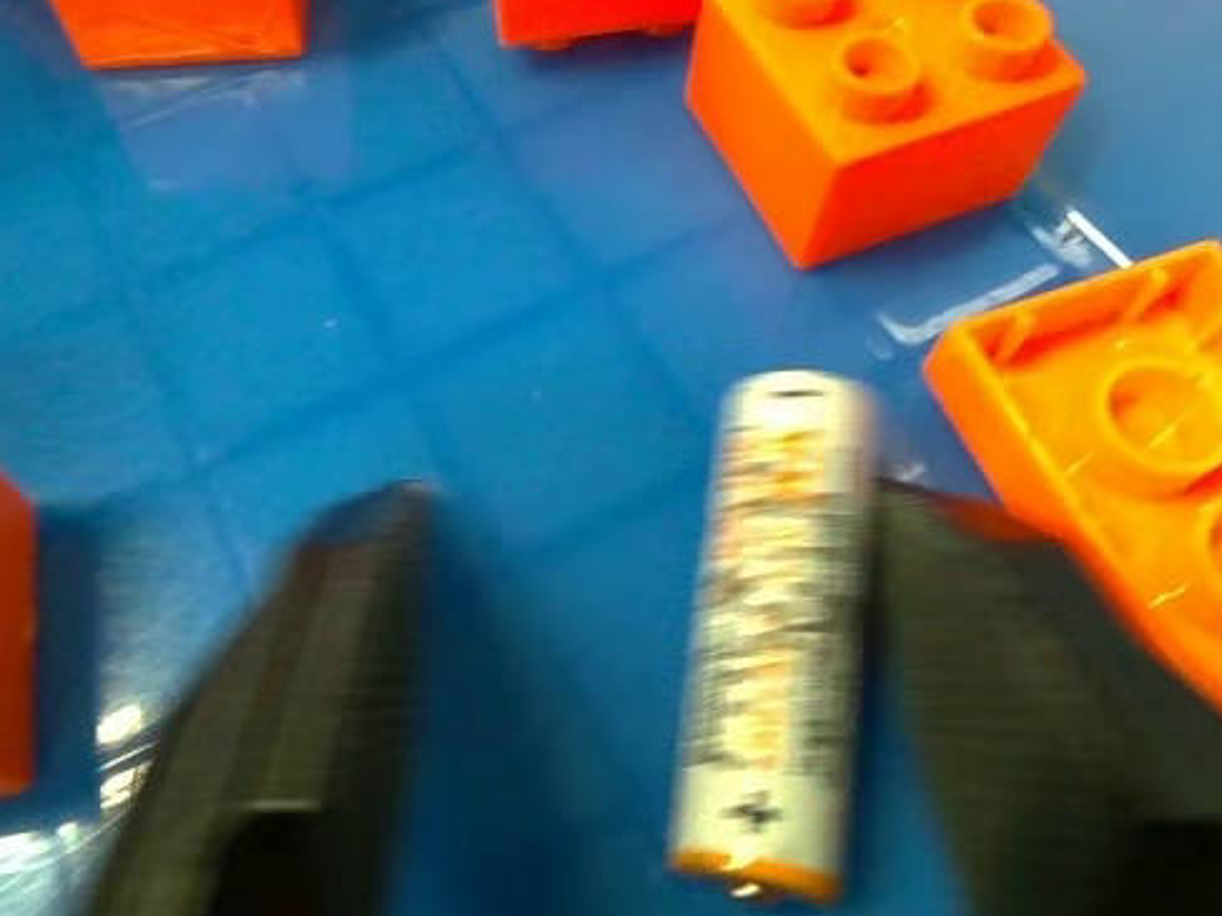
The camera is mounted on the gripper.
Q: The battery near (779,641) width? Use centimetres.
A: Around 1.6 centimetres across.
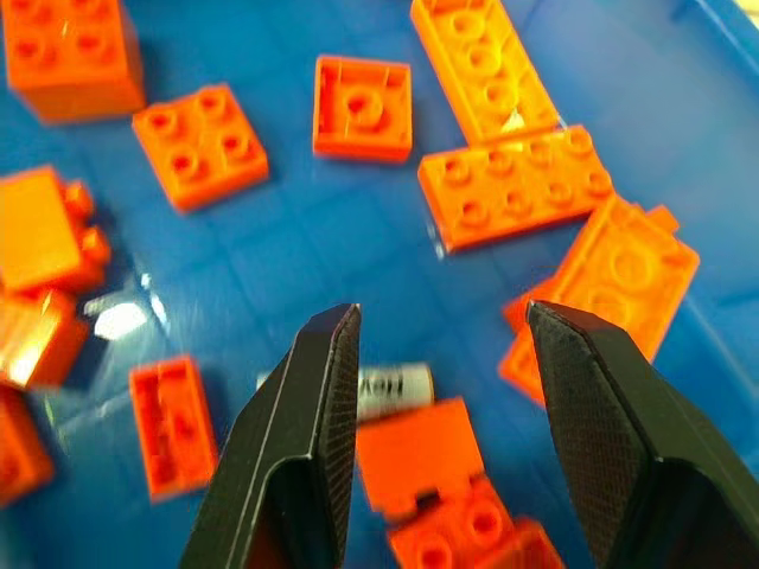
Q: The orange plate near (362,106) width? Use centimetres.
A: Around 3.2 centimetres across.
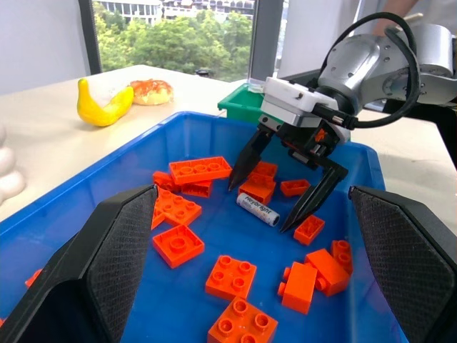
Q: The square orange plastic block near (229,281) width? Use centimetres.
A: Around 3.0 centimetres across.
